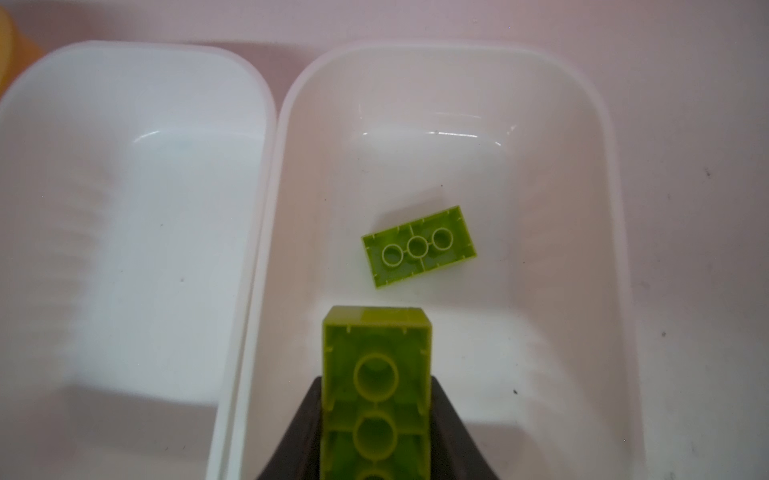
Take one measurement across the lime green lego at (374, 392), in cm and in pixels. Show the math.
Actual size ≈ 3.0 cm
Endpoints: (321, 392), (430, 393)
Size in the image = sqrt((430 - 321)^2 + (393 - 392)^2) = 109 px
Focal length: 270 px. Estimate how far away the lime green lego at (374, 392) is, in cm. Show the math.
Depth = focal length * actual size / size in the image = 270 * 3.0 / 109 = 7.4 cm
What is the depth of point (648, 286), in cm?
17.5
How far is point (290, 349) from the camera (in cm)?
15.0
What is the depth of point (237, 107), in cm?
17.9
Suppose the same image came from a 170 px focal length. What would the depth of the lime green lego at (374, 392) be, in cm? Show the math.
Depth = focal length * actual size / size in the image = 170 * 3.0 / 109 = 4.7 cm
